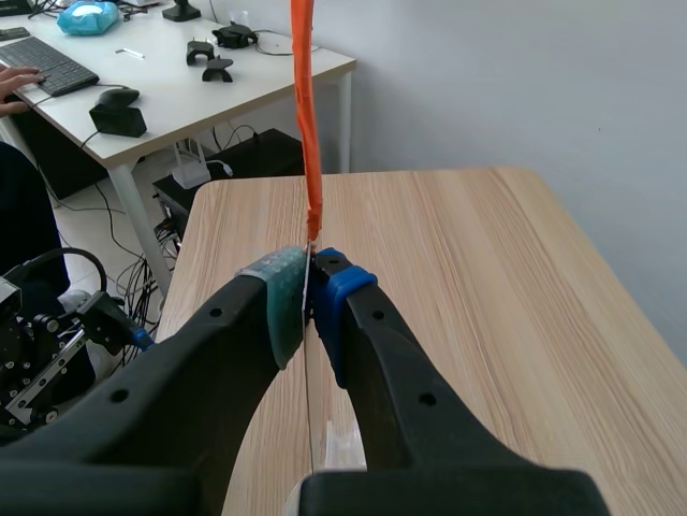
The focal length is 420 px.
depth of pixel (453, 63)
A. 5.109 m
B. 1.677 m
C. 0.961 m
D. 2.927 m
=> C. 0.961 m
Report the depth difference of pixel (654, 73) with respect to pixel (263, 443).
A. 0.160 m
B. 0.565 m
C. 0.301 m
=> C. 0.301 m
Depth reading at pixel (609, 96)?
A. 1.361 m
B. 0.771 m
=> B. 0.771 m
